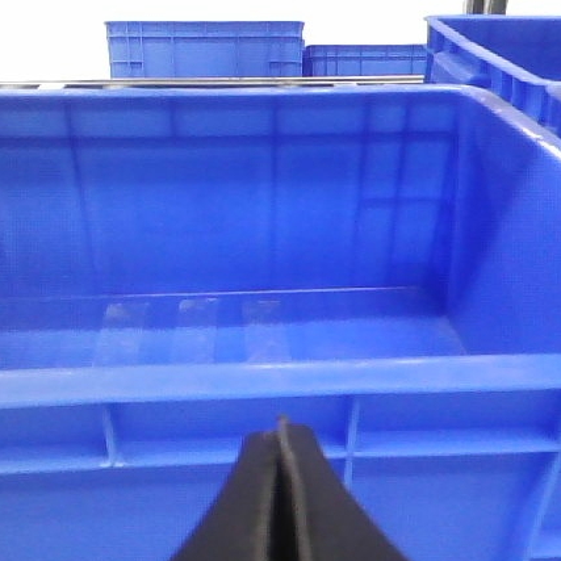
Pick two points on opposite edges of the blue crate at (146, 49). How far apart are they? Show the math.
Real span ≈ 31.1 cm
Opposite edges: (109, 49), (301, 49)
Span in pixels = 301 - 109 = 192 px
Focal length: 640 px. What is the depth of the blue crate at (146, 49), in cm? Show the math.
Depth = focal length · real span / span in pixels = 640 · 31.1 / 192 = 103.7 cm
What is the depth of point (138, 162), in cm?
42.6
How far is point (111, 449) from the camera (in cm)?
18.2
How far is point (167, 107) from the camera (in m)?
0.409
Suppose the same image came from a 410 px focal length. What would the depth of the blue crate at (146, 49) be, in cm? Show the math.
Depth = focal length · real span / span in pixels = 410 · 31.1 / 192 = 66.4 cm
